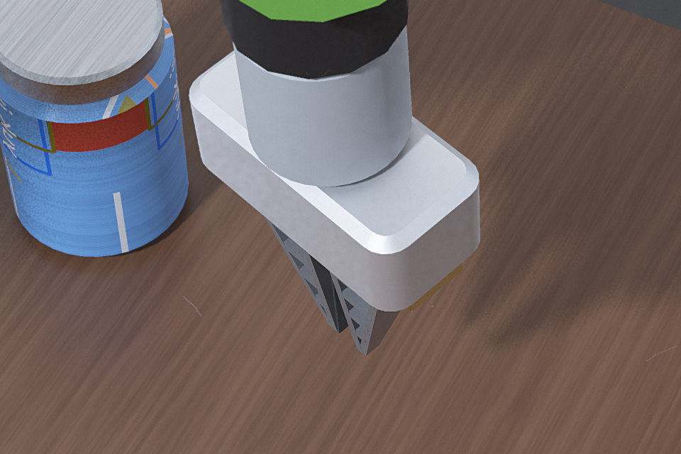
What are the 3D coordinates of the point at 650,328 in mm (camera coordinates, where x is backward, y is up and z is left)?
(-827, -40, -123)

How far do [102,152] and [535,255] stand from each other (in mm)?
183

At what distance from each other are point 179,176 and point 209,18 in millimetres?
116

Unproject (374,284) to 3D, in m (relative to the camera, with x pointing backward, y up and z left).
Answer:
(-0.623, -0.017, -0.010)

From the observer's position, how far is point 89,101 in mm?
773

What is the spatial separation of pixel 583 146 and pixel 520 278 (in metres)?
0.075

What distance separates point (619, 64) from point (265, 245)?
18.2cm

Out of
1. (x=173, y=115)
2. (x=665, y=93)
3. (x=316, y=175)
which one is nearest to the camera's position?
(x=316, y=175)

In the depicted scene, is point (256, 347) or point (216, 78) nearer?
point (216, 78)

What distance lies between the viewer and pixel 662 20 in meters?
1.829

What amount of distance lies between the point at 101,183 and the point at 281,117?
226mm

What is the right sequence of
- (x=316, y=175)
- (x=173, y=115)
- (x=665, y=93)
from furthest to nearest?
(x=665, y=93) → (x=173, y=115) → (x=316, y=175)

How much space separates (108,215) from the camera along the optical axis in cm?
82.3

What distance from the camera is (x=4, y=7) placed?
786 millimetres

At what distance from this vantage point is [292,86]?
580 millimetres

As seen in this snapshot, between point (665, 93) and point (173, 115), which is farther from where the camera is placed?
point (665, 93)

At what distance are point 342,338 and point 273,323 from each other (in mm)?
29

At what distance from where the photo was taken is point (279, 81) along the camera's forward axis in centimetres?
58.1

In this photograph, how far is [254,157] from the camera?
0.633 meters

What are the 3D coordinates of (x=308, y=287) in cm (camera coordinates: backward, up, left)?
(-71.4, -2.1, 1.1)

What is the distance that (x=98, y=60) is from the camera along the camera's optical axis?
76.9 centimetres

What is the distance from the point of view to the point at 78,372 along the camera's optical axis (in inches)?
32.14
